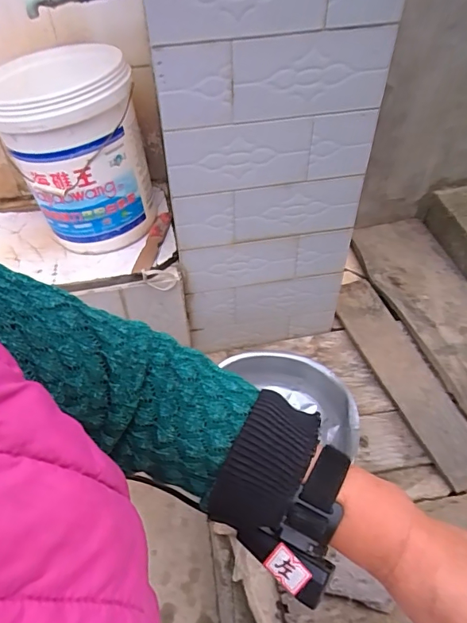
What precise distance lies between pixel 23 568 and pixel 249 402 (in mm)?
191

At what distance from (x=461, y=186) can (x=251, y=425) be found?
159.2 cm

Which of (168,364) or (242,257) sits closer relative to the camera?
(168,364)

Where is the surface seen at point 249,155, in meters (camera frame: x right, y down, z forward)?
(0.031, -0.300, 0.885)

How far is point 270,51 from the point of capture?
75.3cm

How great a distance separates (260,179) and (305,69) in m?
0.215

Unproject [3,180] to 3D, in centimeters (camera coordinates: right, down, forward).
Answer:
(-62.1, -35.4, 122.1)

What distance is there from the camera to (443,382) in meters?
1.204

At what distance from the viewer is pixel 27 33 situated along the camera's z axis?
98.9 centimetres

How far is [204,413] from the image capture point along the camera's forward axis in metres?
0.308

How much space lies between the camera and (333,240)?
108.1 centimetres

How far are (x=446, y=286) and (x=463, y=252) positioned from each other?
14.9cm

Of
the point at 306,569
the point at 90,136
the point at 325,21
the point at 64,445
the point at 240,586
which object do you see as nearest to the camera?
the point at 64,445

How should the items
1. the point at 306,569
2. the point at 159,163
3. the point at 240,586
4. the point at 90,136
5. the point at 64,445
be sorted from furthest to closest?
1. the point at 159,163
2. the point at 240,586
3. the point at 90,136
4. the point at 306,569
5. the point at 64,445

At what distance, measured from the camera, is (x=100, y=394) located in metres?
0.285

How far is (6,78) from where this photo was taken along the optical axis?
1020 millimetres

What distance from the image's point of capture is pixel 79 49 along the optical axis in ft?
3.358

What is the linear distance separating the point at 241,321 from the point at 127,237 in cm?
37.0

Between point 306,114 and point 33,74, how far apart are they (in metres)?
0.641

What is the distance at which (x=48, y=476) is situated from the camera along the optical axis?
0.167 m

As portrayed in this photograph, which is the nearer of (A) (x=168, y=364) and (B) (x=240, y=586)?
(A) (x=168, y=364)

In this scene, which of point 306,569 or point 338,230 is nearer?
point 306,569

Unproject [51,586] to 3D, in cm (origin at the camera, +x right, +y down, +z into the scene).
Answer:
(-6.2, 9.4, 15.5)
